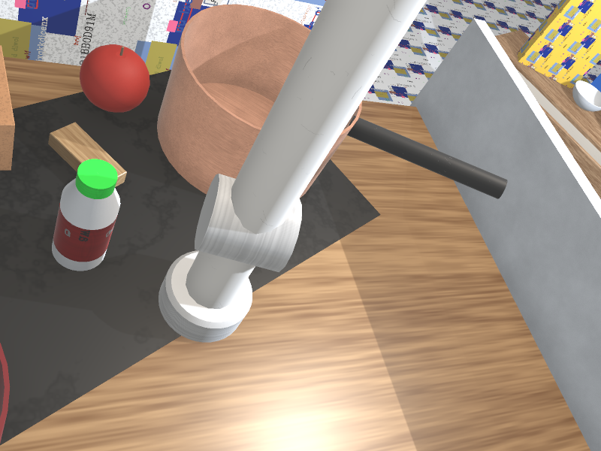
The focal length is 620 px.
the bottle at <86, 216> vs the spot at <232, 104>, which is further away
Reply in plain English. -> The spot at <232, 104> is the more distant one.
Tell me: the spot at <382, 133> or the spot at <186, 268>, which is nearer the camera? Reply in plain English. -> The spot at <186, 268>, I think.
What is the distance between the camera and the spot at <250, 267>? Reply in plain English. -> Roughly 494 mm from the viewpoint.
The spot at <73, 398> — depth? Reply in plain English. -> Roughly 478 mm.
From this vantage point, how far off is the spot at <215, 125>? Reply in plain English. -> The depth is 584 mm.
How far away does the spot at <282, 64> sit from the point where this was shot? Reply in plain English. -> Around 743 mm.
